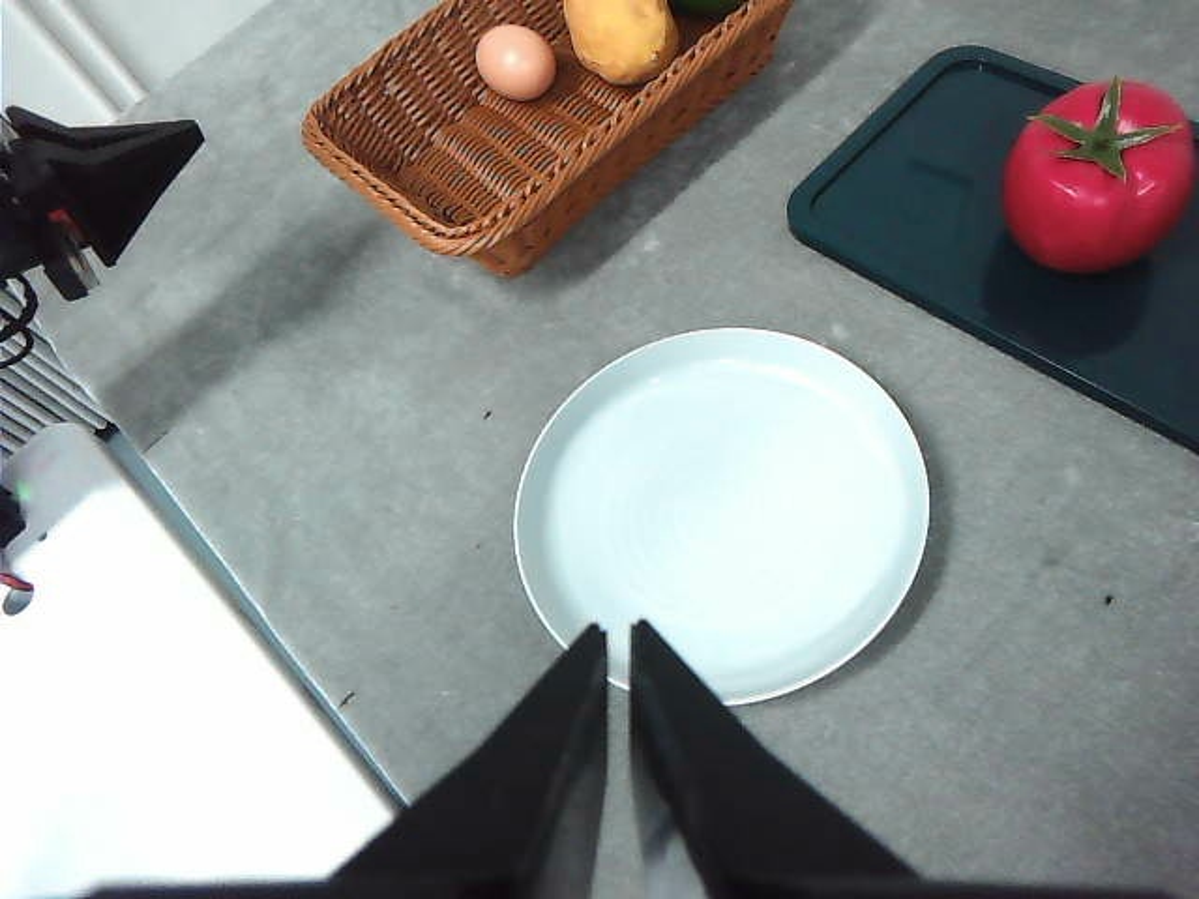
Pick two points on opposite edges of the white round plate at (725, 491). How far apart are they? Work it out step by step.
Physical span ≈ 18.3 cm
Edges: (521, 481), (923, 544)
Span in pixels = √((923 - 521)² + (544 - 481)²) = 407 px
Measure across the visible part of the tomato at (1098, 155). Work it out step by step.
Physical span ≈ 8.1 cm
Edges: (1098, 83), (1098, 270)
Span in pixels = 270 - 83 = 187 px
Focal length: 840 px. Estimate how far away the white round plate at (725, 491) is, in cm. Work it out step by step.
Distance = focal length · physical span / span in pixels = 840 · 18.3 / 407 = 37.8 cm
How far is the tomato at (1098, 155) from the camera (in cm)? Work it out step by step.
Distance = focal length · physical span / span in pixels = 840 · 8.1 / 187 = 36.4 cm
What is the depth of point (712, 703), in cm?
9.5
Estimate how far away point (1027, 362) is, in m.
0.39
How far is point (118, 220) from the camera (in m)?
0.44
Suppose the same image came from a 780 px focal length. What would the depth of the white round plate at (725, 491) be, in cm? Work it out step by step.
Distance = focal length · physical span / span in pixels = 780 · 18.3 / 407 = 35.1 cm
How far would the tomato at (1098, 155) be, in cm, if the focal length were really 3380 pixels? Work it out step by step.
Distance = focal length · physical span / span in pixels = 3380 · 8.1 / 187 = 146.4 cm
